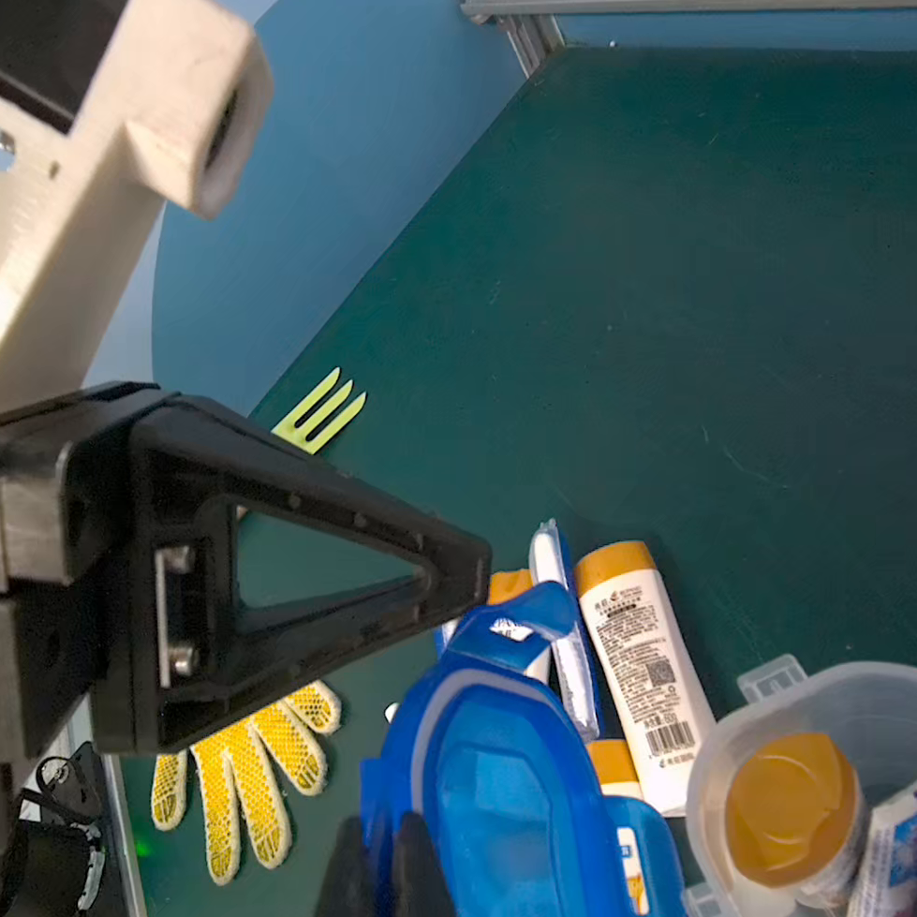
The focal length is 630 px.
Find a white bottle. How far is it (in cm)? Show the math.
Pixel: (662, 707)
Endpoints: (611, 691), (692, 665)
Apparent size = √((692 − 611)² + (691 − 665)²) = 85 px
Real size ≈ 3.8 cm
Depth = focal length × real size / apparent size = 630 × 3.8 / 85 = 28.2 cm
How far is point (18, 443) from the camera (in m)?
0.098
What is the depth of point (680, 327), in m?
0.397
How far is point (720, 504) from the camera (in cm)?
33.4
